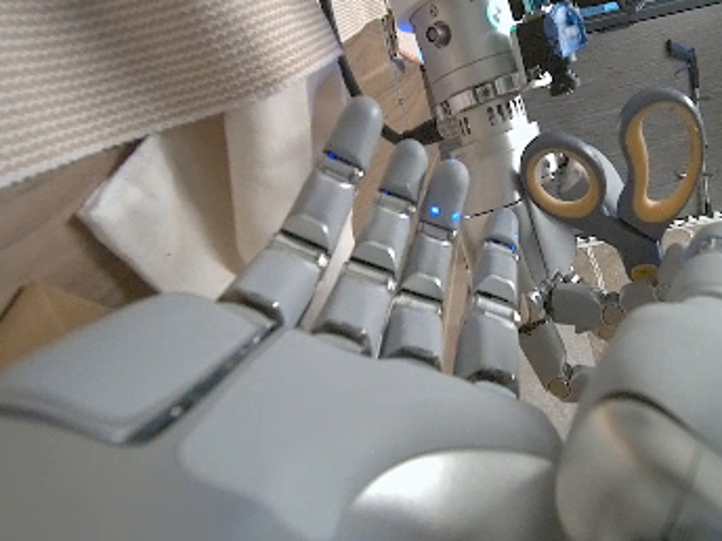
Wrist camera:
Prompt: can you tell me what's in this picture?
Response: it's a close-up of a grey robot hand with outstretched fingers, with another robotic hand, a pair of grey and orange-yellow handled scissors and some pale fabric around it.

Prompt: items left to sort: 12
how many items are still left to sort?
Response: there are 12 items left to sort.

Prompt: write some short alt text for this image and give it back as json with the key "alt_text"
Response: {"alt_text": "a grey robot hand with its fingers stretched out, with scissors and another robot hand in the background"}

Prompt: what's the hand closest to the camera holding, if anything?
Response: nothing that i can see

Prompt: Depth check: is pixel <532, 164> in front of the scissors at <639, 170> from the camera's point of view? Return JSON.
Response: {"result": false}

